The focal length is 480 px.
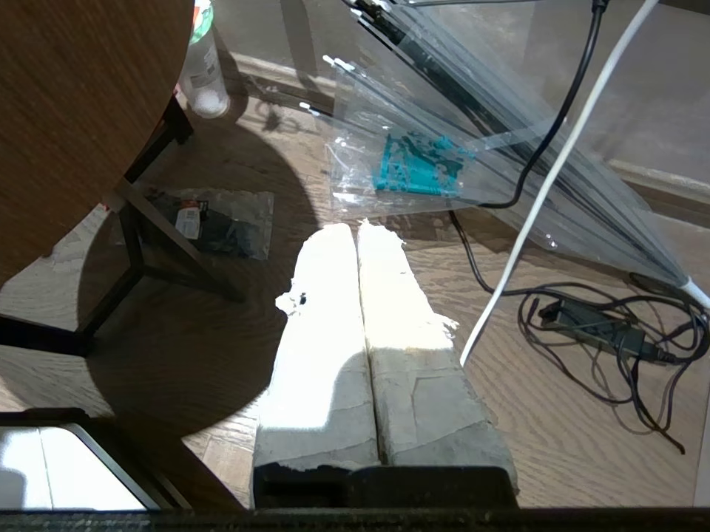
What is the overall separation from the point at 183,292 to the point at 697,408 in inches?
28.51

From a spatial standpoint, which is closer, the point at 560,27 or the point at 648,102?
the point at 560,27

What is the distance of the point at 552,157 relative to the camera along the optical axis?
1.669ft

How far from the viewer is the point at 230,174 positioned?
0.716 m

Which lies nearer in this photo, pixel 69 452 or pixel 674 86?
pixel 69 452

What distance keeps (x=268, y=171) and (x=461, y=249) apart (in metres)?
0.308

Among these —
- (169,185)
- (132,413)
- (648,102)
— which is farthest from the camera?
(169,185)

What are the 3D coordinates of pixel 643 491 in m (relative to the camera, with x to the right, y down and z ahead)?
(0.373, 0.294, 0.646)

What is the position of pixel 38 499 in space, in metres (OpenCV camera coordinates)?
(-0.258, 0.191, 0.360)

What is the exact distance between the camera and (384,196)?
566 mm

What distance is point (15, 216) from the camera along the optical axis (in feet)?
0.642

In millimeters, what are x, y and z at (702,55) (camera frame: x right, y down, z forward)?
(322, -197, 471)

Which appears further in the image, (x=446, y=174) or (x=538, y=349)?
(x=538, y=349)

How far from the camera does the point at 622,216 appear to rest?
1.912 feet

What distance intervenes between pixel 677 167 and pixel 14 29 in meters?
0.720

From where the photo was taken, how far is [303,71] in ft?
2.301

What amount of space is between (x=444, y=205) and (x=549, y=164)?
12.4 cm

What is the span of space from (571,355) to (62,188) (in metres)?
0.654

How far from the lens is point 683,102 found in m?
0.535

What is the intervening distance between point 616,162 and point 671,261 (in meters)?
0.146

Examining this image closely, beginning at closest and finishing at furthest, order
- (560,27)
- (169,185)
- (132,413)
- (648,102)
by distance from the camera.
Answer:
(560,27), (648,102), (132,413), (169,185)

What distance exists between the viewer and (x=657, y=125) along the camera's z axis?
57.9 cm

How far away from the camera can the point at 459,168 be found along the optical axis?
552 mm
